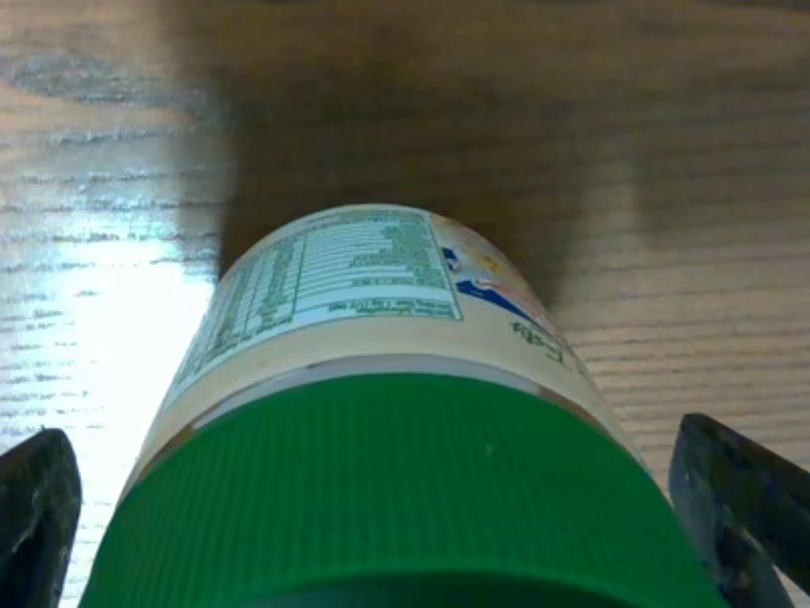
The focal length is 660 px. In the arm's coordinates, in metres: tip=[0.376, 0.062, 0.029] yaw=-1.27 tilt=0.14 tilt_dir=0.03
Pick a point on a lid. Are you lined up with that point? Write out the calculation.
Lid: at (405, 487)
Going straight down, the gripper lands at: (354, 357)
Gap right in the picture ≈ 0.003 m
Gap up in the picture ≈ 0.022 m, ignoring height (the point only appears below the landing spot because of the viewpoint)
Picture right, in the arm's axes = (cos(yaw), sin(yaw)) = (cos(-1.27), sin(-1.27)) = (0.296, -0.955)
Picture up, in the arm's axes = (-sin(yaw), cos(yaw)) = (0.955, 0.296)
Move = gap right * picture right + gap up * picture up = 0.003 * (0.296, -0.955) + 0.022 * (0.955, 0.296) = (0.022, 0.004) m
Target = tip + move = (0.376, 0.062) + (0.022, 0.004) = (0.398, 0.066) m
Length of the move = sqrt(0.022^2 + 0.004^2) = 0.022 m
Lined up (within 0.02 m)? 0.022 >= 0.02, so no
